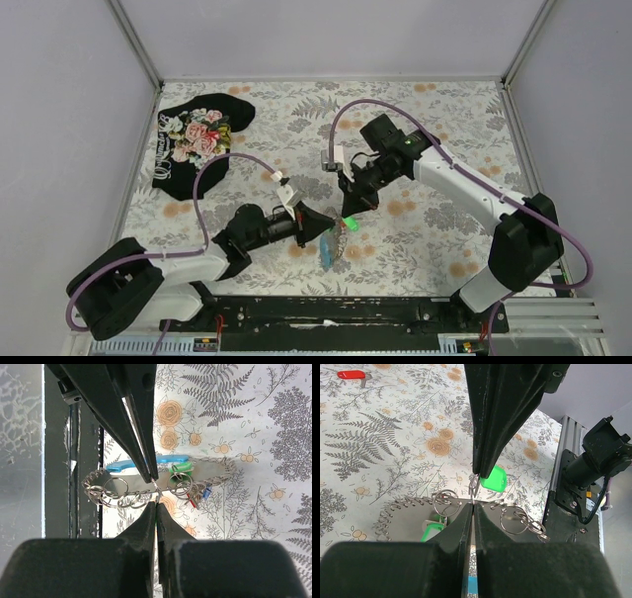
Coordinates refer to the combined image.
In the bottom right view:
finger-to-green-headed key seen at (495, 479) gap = 32 mm.
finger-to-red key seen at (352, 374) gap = 408 mm.
